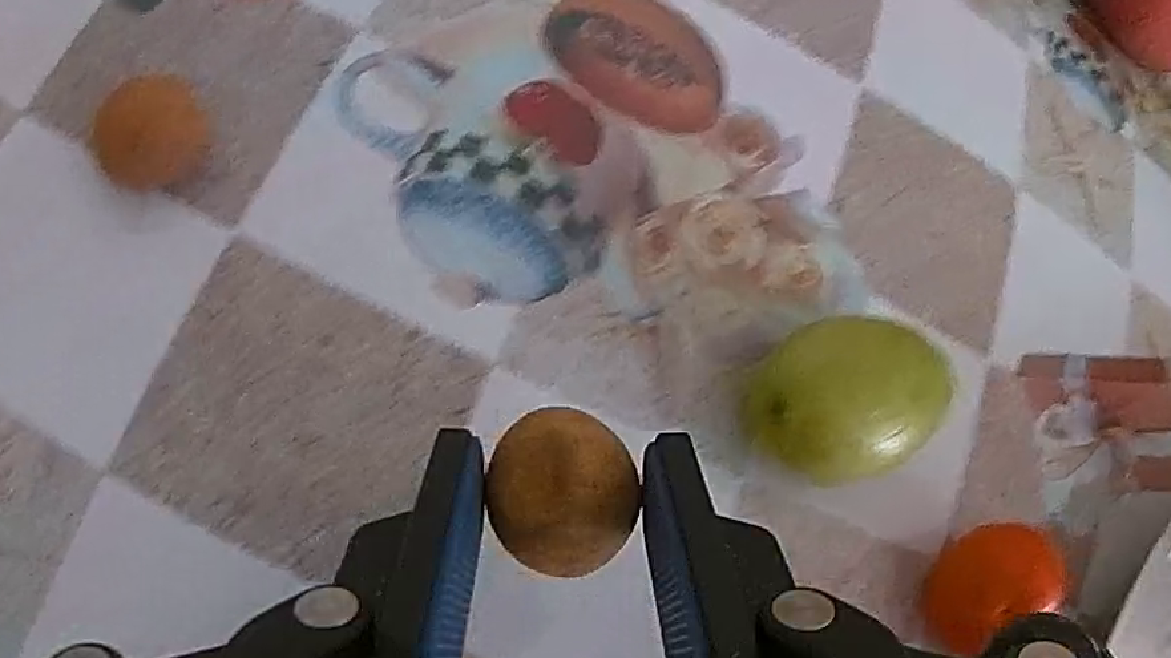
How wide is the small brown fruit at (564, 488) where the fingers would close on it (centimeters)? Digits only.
2.5
